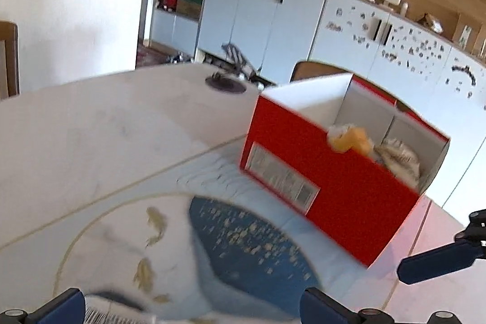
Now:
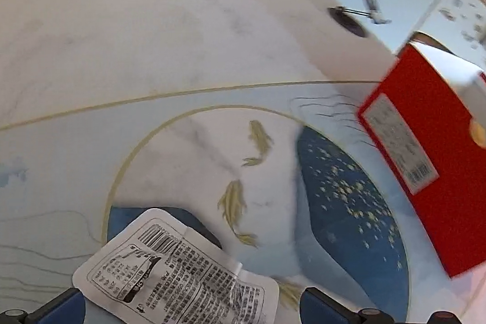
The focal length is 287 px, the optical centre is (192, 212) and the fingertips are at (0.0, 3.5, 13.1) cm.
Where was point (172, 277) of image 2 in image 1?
out of view
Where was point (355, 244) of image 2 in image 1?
[257, 275]
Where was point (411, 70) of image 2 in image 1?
[267, 114]
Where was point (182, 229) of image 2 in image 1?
[107, 305]
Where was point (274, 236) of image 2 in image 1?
[184, 290]
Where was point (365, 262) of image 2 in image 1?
[270, 286]
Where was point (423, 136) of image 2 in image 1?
[296, 163]
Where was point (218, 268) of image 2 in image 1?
out of view
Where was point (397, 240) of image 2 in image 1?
[299, 256]
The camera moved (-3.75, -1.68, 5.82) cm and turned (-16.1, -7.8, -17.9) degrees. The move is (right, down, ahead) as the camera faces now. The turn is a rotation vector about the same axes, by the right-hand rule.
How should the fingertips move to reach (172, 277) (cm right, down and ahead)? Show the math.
Same point in image 1: out of view, so can't triangulate
Depth by eye ≈ 14.4 cm
Right of the camera = (x − centre x) × depth / focal length = (172 − 192) × 14.4 / 287 = -1.0 cm
Down from the camera = (y − centre y) × depth / focal length = (277 − 212) × 14.4 / 287 = 3.3 cm
From the fingertips = (right, down, depth) − fingertips = (-1.0, 3.3, 14.4) − (0.0, 3.5, 13.1) = (-1.0, -0.2, 1.3) cm
Between the fingers? maybe
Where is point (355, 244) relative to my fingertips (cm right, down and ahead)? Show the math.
Same point in image 1: (257, 275)
Lens distortion: too large to triangulate
Depth by eye ≈ 18.5 cm
Right of the camera ≈ 11.9 cm
Down from the camera ≈ 2.4 cm
From the fingertips = (right, down, depth) − fingertips = (11.9, 2.4, 18.5) − (0.0, 3.5, 13.1) = (11.9, -1.1, 5.4) cm
Between the fingers? no
